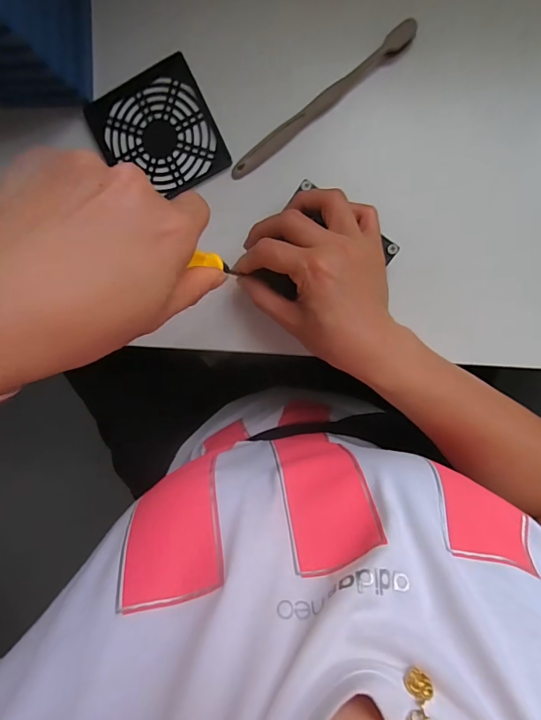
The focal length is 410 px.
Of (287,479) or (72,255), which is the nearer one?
(72,255)

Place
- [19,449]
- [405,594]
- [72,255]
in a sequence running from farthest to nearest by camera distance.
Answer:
[19,449], [405,594], [72,255]

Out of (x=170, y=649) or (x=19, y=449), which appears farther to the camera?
(x=19, y=449)

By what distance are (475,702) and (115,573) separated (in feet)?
0.576

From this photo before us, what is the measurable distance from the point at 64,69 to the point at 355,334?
294mm

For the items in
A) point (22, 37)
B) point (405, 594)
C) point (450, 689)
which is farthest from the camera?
point (22, 37)

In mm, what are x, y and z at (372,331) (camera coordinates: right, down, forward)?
(70, -19, 284)

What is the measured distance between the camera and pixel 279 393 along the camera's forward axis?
1.752 ft

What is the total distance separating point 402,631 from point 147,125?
40.1cm

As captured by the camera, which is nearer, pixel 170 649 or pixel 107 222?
pixel 107 222

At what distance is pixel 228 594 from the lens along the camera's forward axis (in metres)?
0.204

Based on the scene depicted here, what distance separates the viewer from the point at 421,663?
18.6 cm

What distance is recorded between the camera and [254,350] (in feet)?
1.232

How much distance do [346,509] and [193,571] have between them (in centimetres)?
9.6

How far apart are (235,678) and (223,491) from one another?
9.5 cm

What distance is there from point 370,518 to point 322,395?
277 mm

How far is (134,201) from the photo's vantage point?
0.163 meters

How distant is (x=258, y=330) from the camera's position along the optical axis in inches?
14.56

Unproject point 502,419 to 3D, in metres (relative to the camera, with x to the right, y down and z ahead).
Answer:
(0.170, 0.044, 0.304)

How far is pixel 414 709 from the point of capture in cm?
17.1

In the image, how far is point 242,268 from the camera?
0.316 metres

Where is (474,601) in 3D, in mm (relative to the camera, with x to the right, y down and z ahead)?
(100, 119, 204)

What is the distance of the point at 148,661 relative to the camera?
0.602 ft
